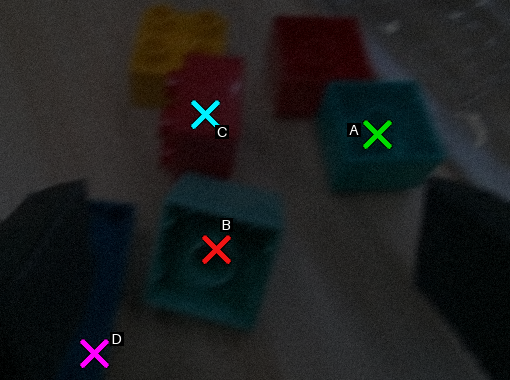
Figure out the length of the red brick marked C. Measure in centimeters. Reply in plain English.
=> The longest measurement of the red brick marked C is around 4 cm.
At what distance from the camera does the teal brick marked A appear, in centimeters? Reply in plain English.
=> Measured from the camera, the teal brick marked A is 16 cm away.
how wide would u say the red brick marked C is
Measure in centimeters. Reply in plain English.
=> The breadth of the red brick marked C is about 2 cm.
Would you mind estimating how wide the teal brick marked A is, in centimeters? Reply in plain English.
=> The breadth of the teal brick marked A is about 4 cm.
